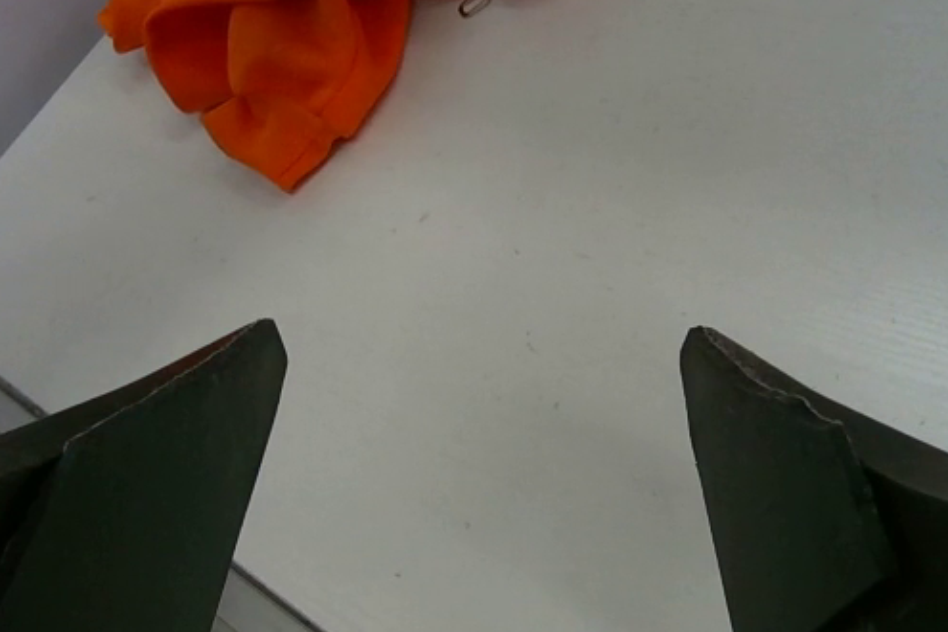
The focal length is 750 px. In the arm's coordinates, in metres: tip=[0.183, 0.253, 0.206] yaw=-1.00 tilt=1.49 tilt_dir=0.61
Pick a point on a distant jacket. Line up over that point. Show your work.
Distant jacket: pixel (311, 22)
Going straight down, the gripper lands at: (676, 554)
Error right in the image: about -0.180 m
Error up in the image: about 0.318 m
Image right, in the arm's axes = (cos(yaw), sin(yaw)) = (cos(-1.00), sin(-1.00)) = (0.540, -0.841)
Image up, in the arm's axes = (-sin(yaw), cos(yaw)) = (0.841, 0.540)
Move = error right * image right + error up * image up = -0.180 * (0.540, -0.841) + 0.318 * (0.841, 0.540) = (0.170, 0.323) m
Target = tip + move = (0.183, 0.253) + (0.170, 0.323) = (0.353, 0.576) m
Distance to move = sqrt(0.170^2 + 0.323^2) = 0.365 m
Lined up before the move (within 0.02 m)? 0.365 >= 0.02, so no
